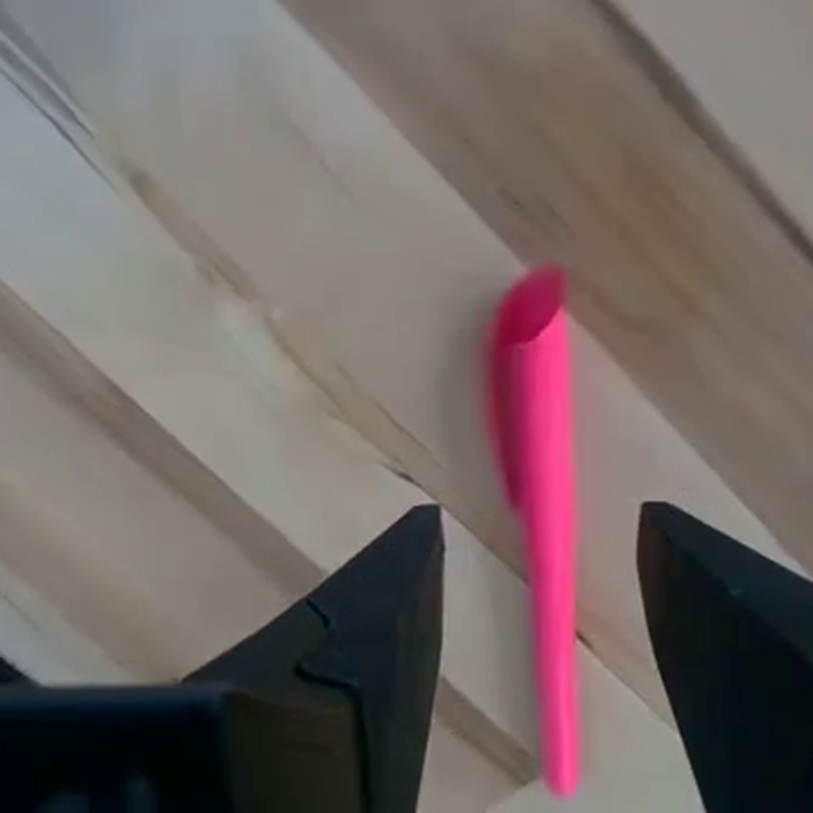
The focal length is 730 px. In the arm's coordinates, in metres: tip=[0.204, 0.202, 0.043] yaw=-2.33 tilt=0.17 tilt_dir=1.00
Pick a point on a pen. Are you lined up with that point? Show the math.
Pen: pixel (534, 520)
Spot straight below the gripper: (573, 408)
Gap right in the picture ≈ -0.007 m
Gap up in the picture ≈ -0.027 m
Picture right, in the arm's axes = (cos(yaw), sin(yaw)) = (cos(-2.33), sin(-2.33)) = (-0.688, -0.725)
Picture up, in the arm's axes = (-sin(yaw), cos(yaw)) = (0.725, -0.688)
Move = gap right × picture right + gap up × picture up = -0.007 × (-0.688, -0.725) + (-0.027) × (0.725, -0.688) = (-0.015, 0.024) m
Target = tip + move = (0.204, 0.202) + (-0.015, 0.024) = (0.189, 0.226) m
Length of the move = √((-0.015)² + 0.024²) = 0.028 m
Lined up (within 0.02 m)? 0.028 ≥ 0.02, so no
